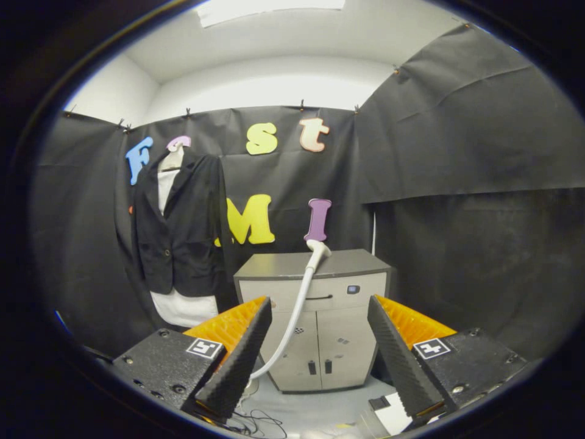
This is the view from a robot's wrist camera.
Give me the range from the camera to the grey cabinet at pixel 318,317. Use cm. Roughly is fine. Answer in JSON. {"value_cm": 58}
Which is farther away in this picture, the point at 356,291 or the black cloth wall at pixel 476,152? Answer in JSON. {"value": "point at 356,291"}
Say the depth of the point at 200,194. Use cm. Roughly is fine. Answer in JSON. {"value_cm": 69}
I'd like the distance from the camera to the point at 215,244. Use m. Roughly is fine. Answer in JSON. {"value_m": 0.70}
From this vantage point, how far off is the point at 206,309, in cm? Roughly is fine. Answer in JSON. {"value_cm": 62}
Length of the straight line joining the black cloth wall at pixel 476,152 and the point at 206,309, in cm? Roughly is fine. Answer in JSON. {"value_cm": 106}
